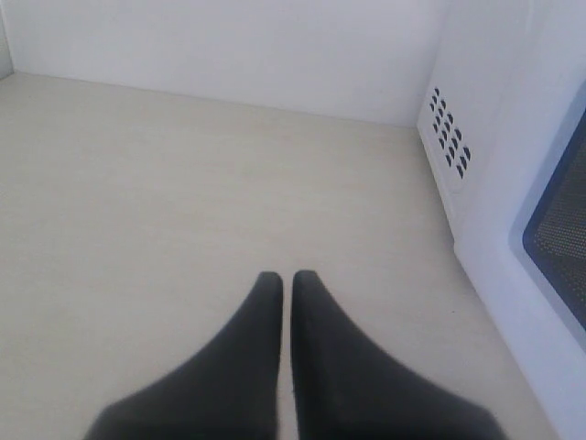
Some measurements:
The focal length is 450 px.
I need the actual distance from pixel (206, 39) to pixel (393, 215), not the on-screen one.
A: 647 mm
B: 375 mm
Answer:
B
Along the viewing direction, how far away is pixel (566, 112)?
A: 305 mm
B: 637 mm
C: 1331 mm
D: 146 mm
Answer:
A
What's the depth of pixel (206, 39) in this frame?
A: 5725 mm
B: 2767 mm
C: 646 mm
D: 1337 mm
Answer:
C
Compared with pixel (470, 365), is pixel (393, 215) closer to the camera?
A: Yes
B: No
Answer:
B
